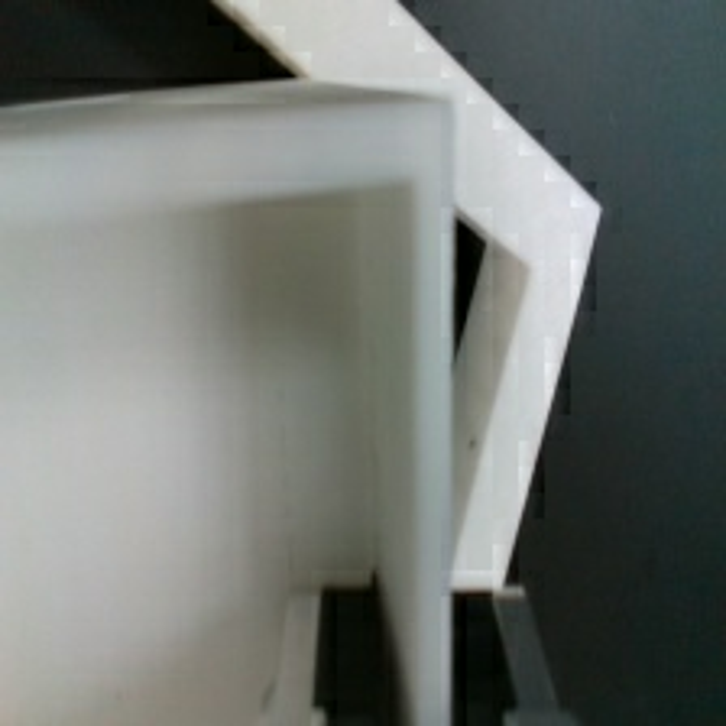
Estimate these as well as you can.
Prompt: Please tell me the depth of the point at (34, 72) as seen from the camera. Answer in a sentence.
Response: The distance from the camera to the point at (34, 72) comes out to 0.146 m.

Prompt: I'd like the distance from the camera to the point at (549, 416). Use a full sentence.
Response: From the viewpoint of this photo, the point at (549, 416) is 0.211 m away.

Prompt: Estimate the camera's range to the point at (520, 270). Tell me briefly.
Response: The point at (520, 270) is at a depth of 0.171 m.

Prompt: how far apart the point at (549, 416) and the point at (669, 429)
Use a full sentence.
Response: Measured point to point, the point at (549, 416) and the point at (669, 429) are 0.062 m apart.

Prompt: What depth would a depth sensor at the camera report for the point at (704, 228)? Use a full sentence.
Response: From where the picture was taken, the point at (704, 228) is about 0.218 m away.

Prompt: What distance is there between the point at (520, 526) and the point at (478, 539)? Use a full sentence.
Response: A straight line from the point at (520, 526) to the point at (478, 539) would be 0.047 m long.

Prompt: From this vantage point, how far off is the point at (478, 539)? Use a full sentence.
Response: Seen from the camera, the point at (478, 539) lies at a depth of 0.177 m.

Prompt: Find the real distance, not the image one, between the point at (34, 72) and the point at (704, 228). Use a full sentence.
Response: A string stretched from the point at (34, 72) to the point at (704, 228) would measure 0.250 m.

